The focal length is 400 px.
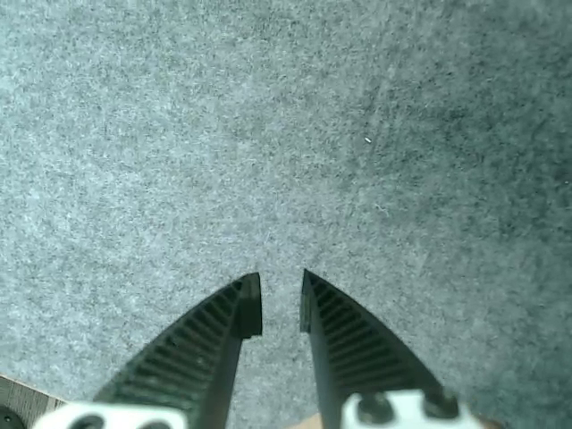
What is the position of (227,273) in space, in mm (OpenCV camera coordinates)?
(-33, 34, 236)

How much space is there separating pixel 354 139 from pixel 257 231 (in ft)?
0.242

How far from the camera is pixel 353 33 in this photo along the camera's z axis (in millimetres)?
205

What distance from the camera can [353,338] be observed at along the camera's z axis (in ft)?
0.333

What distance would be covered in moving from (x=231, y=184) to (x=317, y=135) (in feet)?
0.180

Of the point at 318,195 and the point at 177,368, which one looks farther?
the point at 318,195

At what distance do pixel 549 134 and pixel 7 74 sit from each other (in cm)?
29.6

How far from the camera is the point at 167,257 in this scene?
239mm

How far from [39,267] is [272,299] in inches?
5.79

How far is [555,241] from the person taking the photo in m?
0.210

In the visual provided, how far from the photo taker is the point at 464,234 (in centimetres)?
21.4

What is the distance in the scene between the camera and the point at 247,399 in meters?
0.248

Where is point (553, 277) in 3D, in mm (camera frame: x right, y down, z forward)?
(142, 33, 213)

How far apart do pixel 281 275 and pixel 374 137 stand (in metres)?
0.092

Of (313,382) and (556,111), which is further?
(313,382)

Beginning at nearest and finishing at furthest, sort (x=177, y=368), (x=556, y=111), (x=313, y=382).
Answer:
(x=177, y=368) < (x=556, y=111) < (x=313, y=382)

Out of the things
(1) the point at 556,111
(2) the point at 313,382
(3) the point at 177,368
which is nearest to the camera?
(3) the point at 177,368

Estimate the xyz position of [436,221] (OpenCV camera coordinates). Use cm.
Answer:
(8.1, 0.3, 21.4)

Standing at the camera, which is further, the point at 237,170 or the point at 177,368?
the point at 237,170

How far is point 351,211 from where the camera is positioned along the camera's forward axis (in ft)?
0.722

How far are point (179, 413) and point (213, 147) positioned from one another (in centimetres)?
16.6

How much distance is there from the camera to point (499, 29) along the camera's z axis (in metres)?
0.195

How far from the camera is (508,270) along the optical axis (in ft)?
0.704
